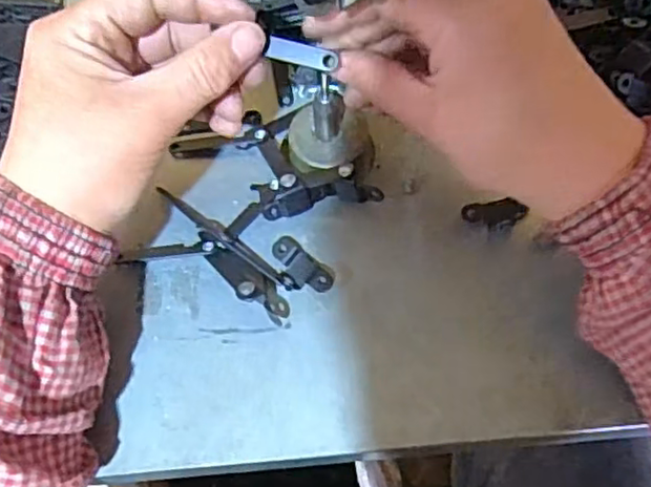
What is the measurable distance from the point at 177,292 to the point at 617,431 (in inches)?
8.13

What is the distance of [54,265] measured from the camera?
0.831 feet

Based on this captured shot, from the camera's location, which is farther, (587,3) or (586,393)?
(587,3)

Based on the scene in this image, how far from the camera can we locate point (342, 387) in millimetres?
302

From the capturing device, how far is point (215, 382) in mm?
306

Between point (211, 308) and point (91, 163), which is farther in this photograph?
point (211, 308)

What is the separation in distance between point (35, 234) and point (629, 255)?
214 mm

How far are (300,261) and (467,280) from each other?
0.263 ft

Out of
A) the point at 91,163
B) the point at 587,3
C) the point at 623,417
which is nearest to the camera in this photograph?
the point at 91,163

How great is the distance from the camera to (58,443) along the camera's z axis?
26.2 cm

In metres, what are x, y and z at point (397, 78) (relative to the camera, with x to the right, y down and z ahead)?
(0.029, -0.067, 0.273)

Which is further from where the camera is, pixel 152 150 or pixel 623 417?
pixel 623 417

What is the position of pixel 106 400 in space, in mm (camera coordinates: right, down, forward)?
(-97, 70, 300)

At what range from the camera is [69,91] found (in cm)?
24.9

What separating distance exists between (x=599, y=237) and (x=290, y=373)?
5.65 inches

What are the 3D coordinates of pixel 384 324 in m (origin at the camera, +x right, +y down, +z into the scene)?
(0.027, 0.038, 0.313)

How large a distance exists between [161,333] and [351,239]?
0.101m

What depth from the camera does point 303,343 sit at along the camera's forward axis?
31.2 cm

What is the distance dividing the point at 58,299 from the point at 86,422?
52 millimetres

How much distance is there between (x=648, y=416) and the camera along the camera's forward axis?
28.1 cm

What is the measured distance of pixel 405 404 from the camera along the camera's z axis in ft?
0.975

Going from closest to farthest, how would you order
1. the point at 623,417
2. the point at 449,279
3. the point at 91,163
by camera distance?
the point at 91,163
the point at 623,417
the point at 449,279

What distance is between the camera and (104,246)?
268 mm
